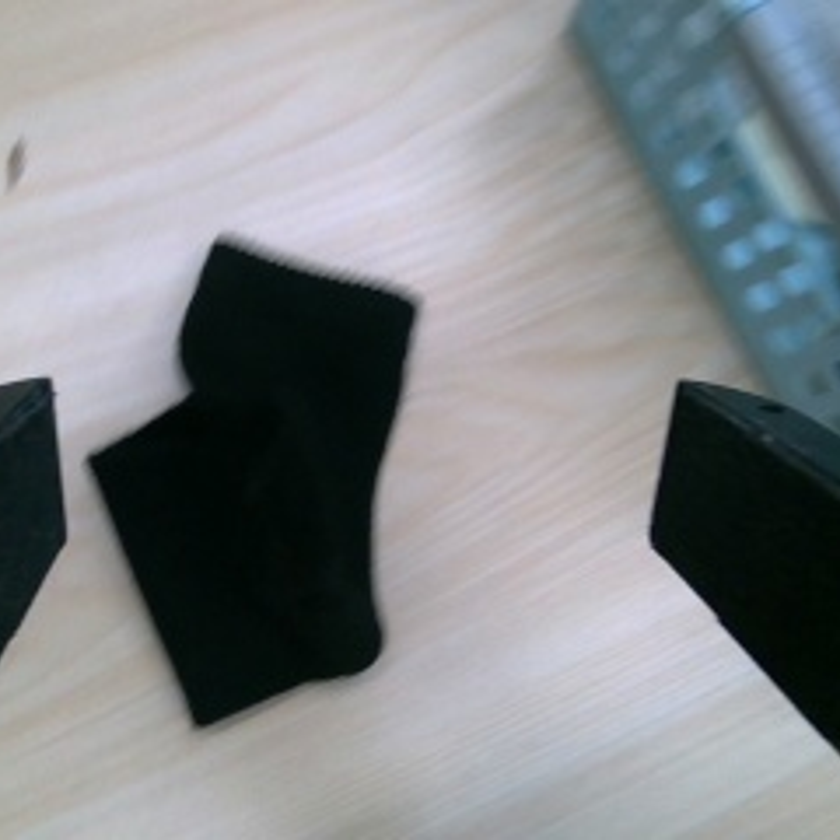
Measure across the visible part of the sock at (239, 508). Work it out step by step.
Real size ≈ 14.0 cm
Endpoints: (219, 717), (265, 258)
Apparent size = √((265 - 219)² + (717 - 258)²) = 461 px
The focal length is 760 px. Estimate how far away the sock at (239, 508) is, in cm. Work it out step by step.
Depth = focal length × real size / apparent size = 760 × 14.0 / 461 = 23.1 cm
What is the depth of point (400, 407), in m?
0.24
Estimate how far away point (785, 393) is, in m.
0.24
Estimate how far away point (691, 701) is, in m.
0.23
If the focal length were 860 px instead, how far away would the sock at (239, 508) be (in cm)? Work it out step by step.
Depth = focal length × real size / apparent size = 860 × 14.0 / 461 = 26.1 cm
